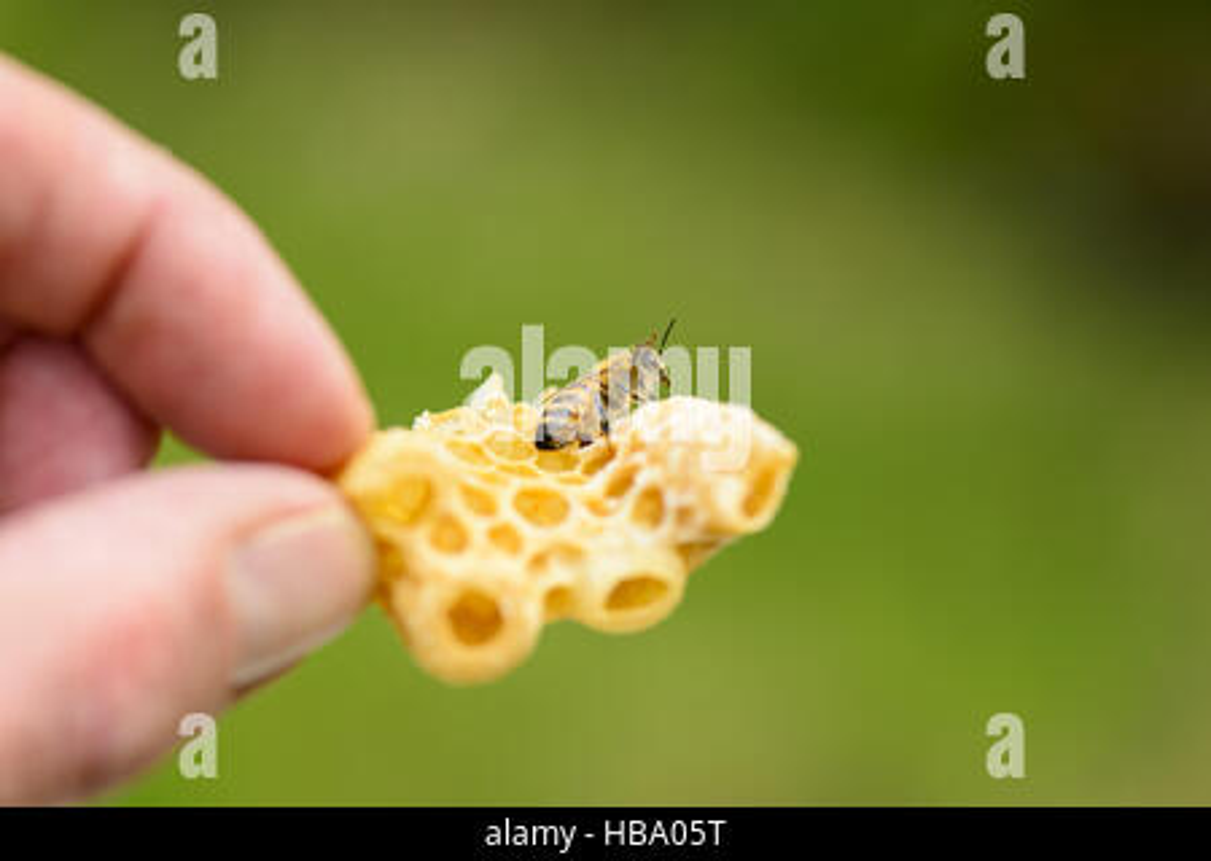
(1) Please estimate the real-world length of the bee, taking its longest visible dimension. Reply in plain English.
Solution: around 16 mm
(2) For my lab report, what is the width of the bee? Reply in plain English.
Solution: It's about 5 mm across.
